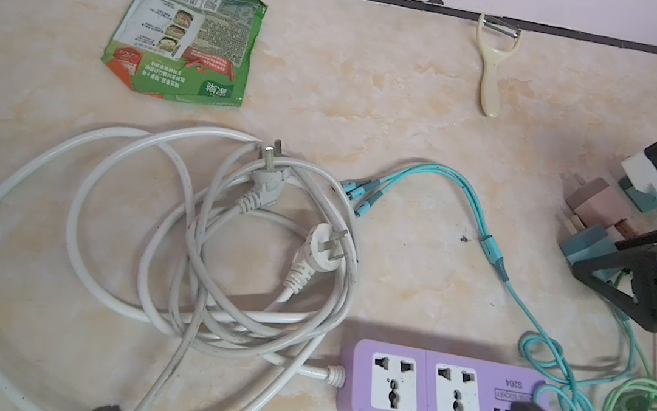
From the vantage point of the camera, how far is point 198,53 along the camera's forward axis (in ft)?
1.234

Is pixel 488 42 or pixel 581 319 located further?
pixel 488 42

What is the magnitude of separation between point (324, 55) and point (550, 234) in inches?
11.60

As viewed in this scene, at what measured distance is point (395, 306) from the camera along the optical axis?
347mm

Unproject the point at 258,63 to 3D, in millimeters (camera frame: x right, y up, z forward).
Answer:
(-71, 135, 407)

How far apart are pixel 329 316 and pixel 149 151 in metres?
0.192

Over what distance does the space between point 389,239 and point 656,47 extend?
2.157 ft

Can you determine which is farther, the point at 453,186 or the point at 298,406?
the point at 453,186

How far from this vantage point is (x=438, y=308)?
359 mm

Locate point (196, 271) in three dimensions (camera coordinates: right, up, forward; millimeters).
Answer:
(-91, -42, 278)

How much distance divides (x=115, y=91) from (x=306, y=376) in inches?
10.77

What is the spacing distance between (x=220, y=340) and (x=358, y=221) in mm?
153

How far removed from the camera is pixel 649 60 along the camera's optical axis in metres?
0.636

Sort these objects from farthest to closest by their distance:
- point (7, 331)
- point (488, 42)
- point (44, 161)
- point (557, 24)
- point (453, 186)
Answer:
point (557, 24)
point (488, 42)
point (453, 186)
point (44, 161)
point (7, 331)

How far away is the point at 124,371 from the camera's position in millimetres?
267

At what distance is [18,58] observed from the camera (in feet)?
1.084

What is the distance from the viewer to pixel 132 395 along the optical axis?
0.264 metres

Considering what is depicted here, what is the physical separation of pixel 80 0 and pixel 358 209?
1.046 ft

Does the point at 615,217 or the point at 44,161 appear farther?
the point at 615,217

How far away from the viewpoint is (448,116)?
0.458m

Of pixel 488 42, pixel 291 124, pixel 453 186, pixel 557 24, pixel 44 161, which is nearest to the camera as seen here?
pixel 44 161

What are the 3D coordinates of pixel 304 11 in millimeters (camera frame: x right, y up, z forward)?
(-27, 206, 457)

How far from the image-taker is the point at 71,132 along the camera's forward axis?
0.319 meters
